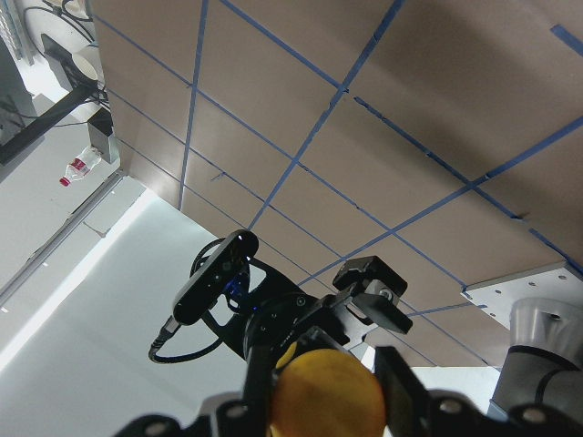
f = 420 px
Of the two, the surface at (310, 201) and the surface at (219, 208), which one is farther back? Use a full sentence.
Given the surface at (310, 201) and the surface at (219, 208), the farther one from the lens is the surface at (219, 208).

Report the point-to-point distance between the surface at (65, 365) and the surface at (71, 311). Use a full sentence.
Taking depth into account, the surface at (65, 365) and the surface at (71, 311) are 0.28 m apart.

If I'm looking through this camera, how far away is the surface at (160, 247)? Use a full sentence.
The distance between the camera and the surface at (160, 247) comes out to 2.50 m.

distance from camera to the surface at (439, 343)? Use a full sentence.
The range from the camera to the surface at (439, 343) is 1.17 m.

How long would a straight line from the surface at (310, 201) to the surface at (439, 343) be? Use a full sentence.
The surface at (310, 201) and the surface at (439, 343) are 0.58 m apart.

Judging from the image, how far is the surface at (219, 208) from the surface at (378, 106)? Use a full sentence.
A straight line from the surface at (219, 208) to the surface at (378, 106) would be 0.74 m long.

